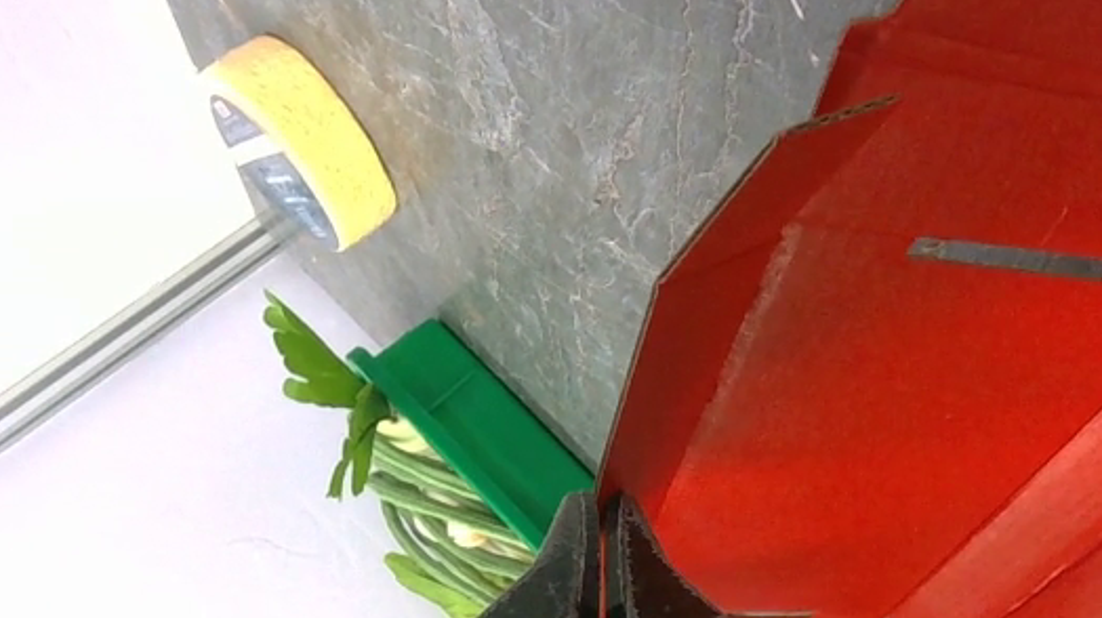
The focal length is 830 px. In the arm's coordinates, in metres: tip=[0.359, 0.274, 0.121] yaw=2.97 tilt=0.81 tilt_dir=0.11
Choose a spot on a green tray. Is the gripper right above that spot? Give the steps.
Green tray: pixel (488, 438)
Going straight down, the gripper lands at: (758, 371)
Offset right in the image ≈ -0.176 m
Offset up in the image ≈ -0.317 m
Image right, in the arm's axes = (cos(yaw), sin(yaw)) = (cos(2.97), sin(2.97)) = (-0.985, 0.171)
Image up, in the arm's axes = (-sin(yaw), cos(yaw)) = (-0.171, -0.985)
Move = offset right × image right + offset up × image up = -0.176 × (-0.985, 0.171) + (-0.317) × (-0.171, -0.985) = (0.228, 0.282) m
Goal = tip + move = (0.359, 0.274) + (0.228, 0.282) = (0.587, 0.556) m
Length of the move = √(0.228² + 0.282²) = 0.363 m
Lined up (within 0.02 m)? 0.363 ≥ 0.02, so no
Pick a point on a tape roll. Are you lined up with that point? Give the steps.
Tape roll: pixel (297, 141)
Going straight down, the gripper lands at: (758, 371)
Offset right in the image ≈ -0.274 m
Offset up in the image ≈ -0.140 m (as if seen from straight overhead; perspective puts the point's pixel above the landing spot)
Image right, in the arm's axes = (cos(yaw), sin(yaw)) = (cos(2.97), sin(2.97)) = (-0.985, 0.171)
Image up, in the arm's axes = (-sin(yaw), cos(yaw)) = (-0.171, -0.985)
Move = offset right × image right + offset up × image up = -0.274 × (-0.985, 0.171) + (-0.140) × (-0.171, -0.985) = (0.294, 0.091) m
Goal = tip + move = (0.359, 0.274) + (0.294, 0.091) = (0.653, 0.365) m
Length of the move = √(0.294² + 0.091²) = 0.308 m
Lined up (within 0.02 m)? 0.308 ≥ 0.02, so no
